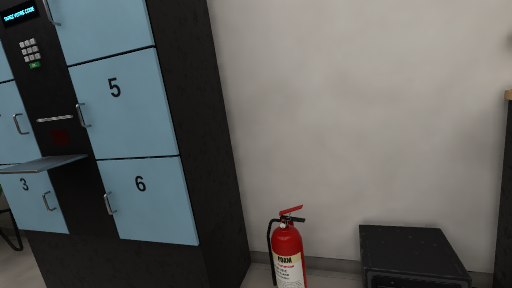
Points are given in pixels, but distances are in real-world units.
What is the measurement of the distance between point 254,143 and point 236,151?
0.12 meters

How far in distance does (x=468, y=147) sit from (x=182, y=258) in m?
1.30

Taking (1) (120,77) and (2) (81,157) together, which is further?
(2) (81,157)

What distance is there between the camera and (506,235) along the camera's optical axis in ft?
3.30

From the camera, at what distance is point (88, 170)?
3.634ft

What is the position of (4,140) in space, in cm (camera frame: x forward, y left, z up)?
(124.6, 125.6, 1.7)

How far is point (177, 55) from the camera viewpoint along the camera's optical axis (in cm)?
96.2

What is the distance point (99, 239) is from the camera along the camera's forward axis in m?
1.24

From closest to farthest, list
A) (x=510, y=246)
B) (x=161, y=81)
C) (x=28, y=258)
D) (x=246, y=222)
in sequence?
(x=161, y=81) → (x=510, y=246) → (x=246, y=222) → (x=28, y=258)

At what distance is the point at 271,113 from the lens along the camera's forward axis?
1258 mm

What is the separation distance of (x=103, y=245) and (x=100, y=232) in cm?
9.7

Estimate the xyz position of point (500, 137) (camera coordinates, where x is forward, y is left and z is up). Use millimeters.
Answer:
(988, -969, 26)

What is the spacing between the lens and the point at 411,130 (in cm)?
108.0

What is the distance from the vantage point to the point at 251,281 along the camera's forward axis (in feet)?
4.57

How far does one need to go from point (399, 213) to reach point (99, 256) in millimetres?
1512

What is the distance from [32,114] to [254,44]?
1062mm

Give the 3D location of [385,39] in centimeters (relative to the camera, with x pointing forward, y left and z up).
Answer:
(102.3, -53.1, 42.9)

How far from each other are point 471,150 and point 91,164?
1613mm

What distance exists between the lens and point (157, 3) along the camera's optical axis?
87.3 cm

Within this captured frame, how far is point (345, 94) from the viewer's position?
1.13 metres

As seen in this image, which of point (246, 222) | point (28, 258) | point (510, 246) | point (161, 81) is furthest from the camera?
point (28, 258)

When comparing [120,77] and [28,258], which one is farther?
[28,258]

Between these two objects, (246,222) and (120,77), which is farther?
(246,222)
